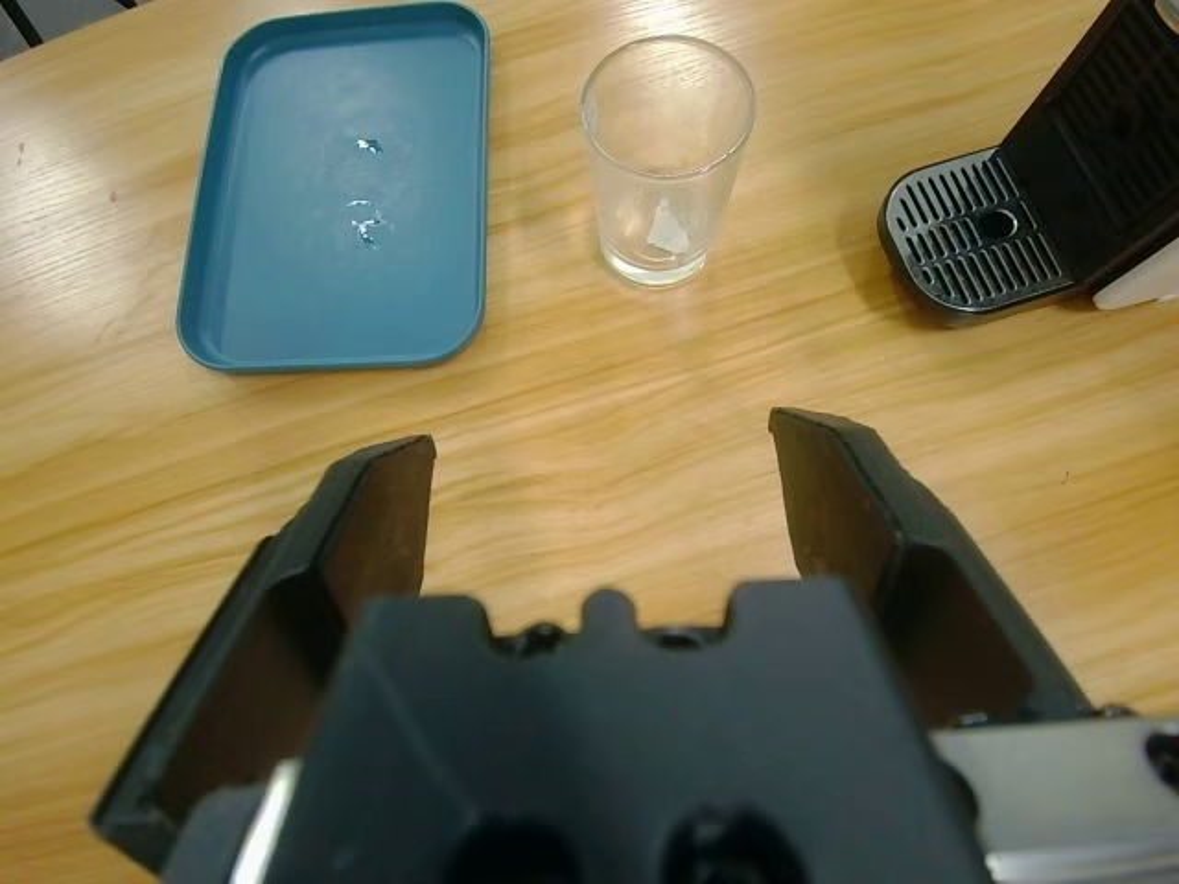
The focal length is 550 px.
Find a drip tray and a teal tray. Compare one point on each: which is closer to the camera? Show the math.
Drip tray: pixel (968, 232), depth ≈ 26.9 cm
Teal tray: pixel (343, 185), depth ≈ 32.0 cm
Compare the depths: 26.9 < 32.0
Answer: drip tray
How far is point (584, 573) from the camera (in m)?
0.270
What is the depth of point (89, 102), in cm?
34.5
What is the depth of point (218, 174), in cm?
32.2
